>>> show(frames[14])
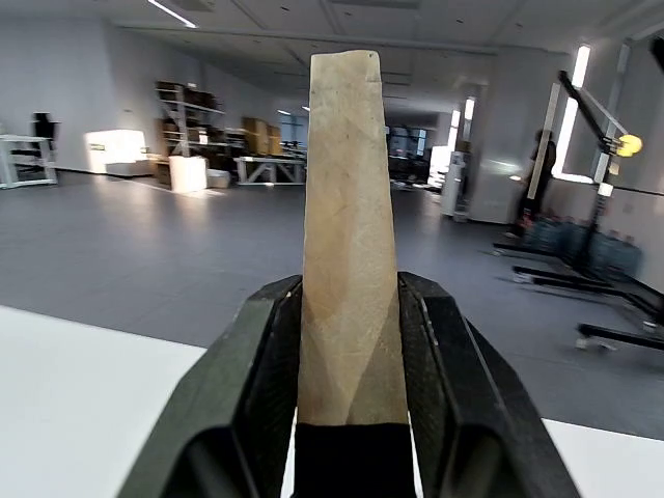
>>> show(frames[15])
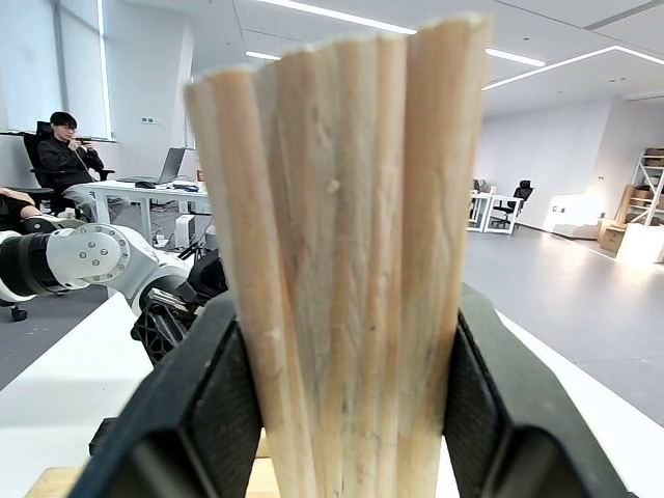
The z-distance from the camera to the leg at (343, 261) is 6.2 cm.
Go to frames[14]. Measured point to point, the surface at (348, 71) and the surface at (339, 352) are 9.8 cm apart.
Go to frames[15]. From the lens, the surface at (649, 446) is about 31.7 cm away.
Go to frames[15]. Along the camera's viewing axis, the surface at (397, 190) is 5.9 cm out.
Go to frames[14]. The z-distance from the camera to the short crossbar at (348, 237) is 9.6 cm.
